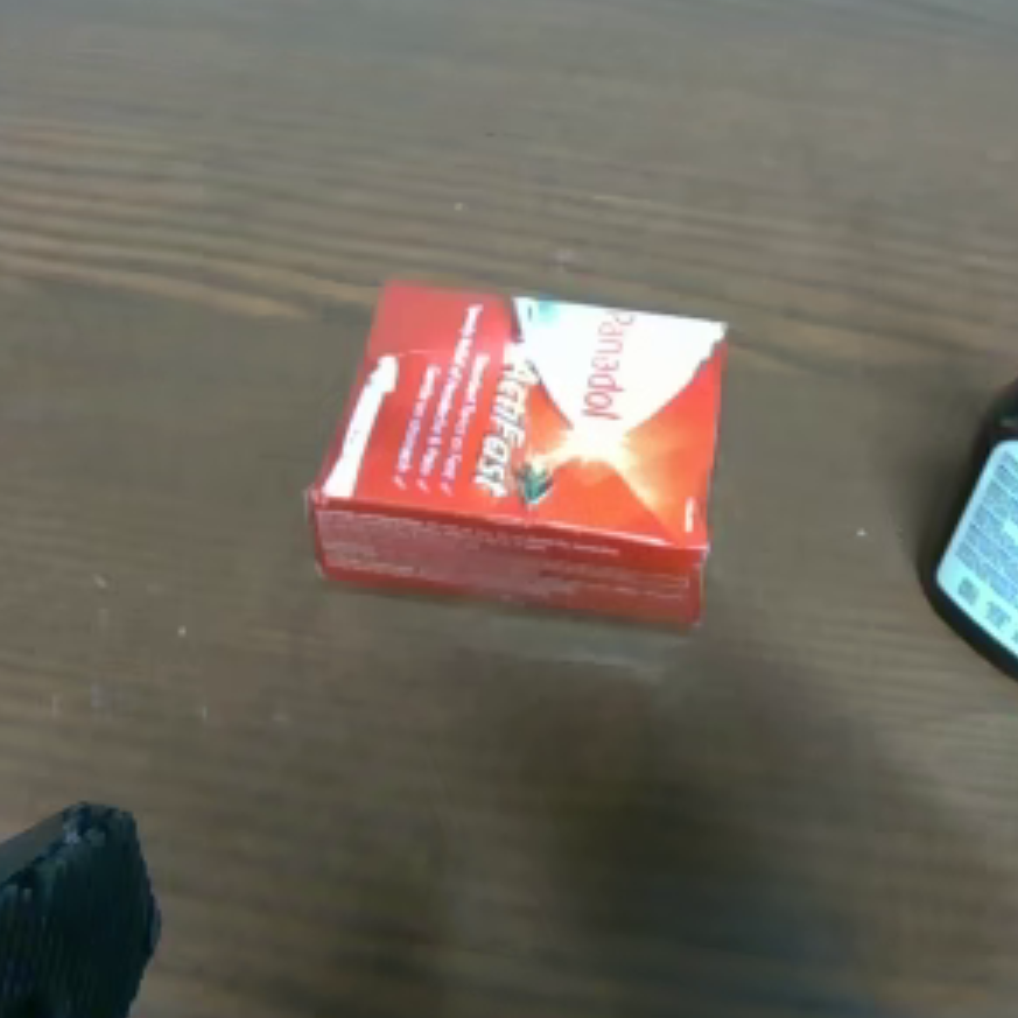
The red box less wide than 1.4 inches? No
